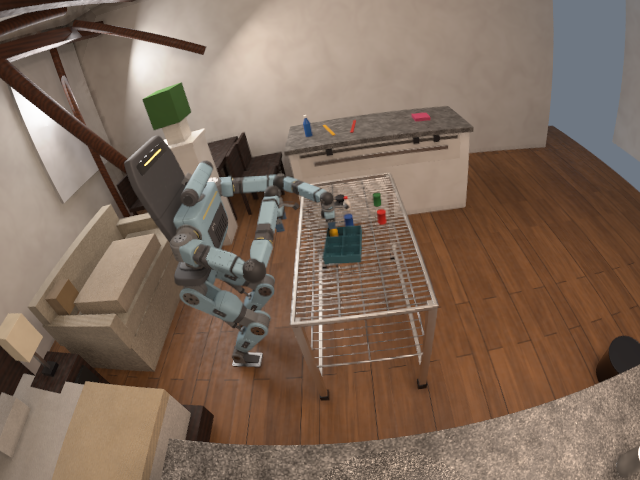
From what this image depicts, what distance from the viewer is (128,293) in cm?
231.2

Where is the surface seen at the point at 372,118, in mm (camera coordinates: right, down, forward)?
(553, -1280, 3305)

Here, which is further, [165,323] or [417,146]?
[417,146]

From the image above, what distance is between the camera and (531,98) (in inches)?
147.36

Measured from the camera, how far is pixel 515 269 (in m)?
2.541

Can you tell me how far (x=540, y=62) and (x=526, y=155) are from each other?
54.63 inches

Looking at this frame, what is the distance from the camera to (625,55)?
3.081 metres

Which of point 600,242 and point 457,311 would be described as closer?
point 457,311

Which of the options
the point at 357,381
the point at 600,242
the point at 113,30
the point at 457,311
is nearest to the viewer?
the point at 357,381

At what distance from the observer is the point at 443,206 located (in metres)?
3.362

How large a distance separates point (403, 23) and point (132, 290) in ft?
13.185

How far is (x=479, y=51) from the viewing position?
3427 millimetres

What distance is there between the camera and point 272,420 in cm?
194.3

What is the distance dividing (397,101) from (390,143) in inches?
54.36

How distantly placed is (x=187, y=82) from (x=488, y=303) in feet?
13.755

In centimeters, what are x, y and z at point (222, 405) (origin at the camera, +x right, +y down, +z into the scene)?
(-68.9, 116.9, 207.3)

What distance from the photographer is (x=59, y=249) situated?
3.100 metres

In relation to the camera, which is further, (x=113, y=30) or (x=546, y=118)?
(x=546, y=118)

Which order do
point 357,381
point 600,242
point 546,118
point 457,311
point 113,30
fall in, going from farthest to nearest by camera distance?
point 546,118 → point 113,30 → point 600,242 → point 457,311 → point 357,381

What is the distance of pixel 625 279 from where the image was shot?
209.8 cm

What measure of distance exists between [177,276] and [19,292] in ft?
7.818

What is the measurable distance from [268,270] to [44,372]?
224.0 centimetres

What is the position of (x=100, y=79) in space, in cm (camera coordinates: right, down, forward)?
(-307.9, -225.2, 355.8)
